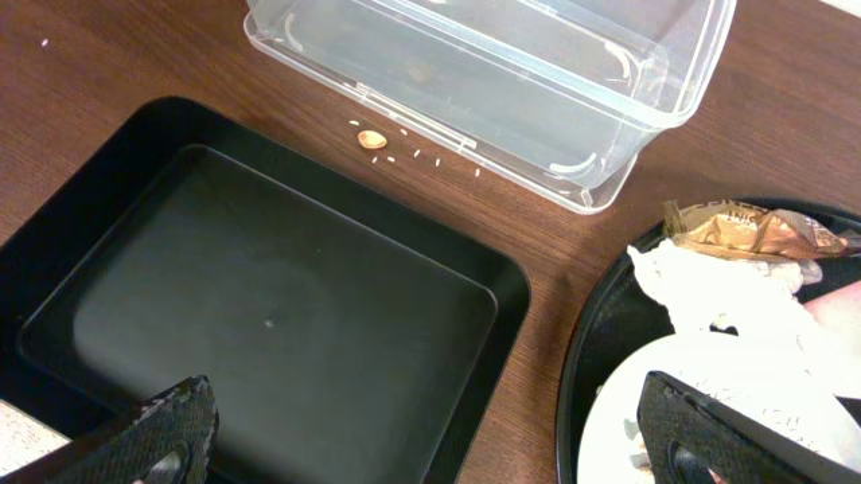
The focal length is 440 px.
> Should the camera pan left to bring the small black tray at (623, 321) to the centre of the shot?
no
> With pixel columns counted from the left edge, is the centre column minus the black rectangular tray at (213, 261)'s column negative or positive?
positive
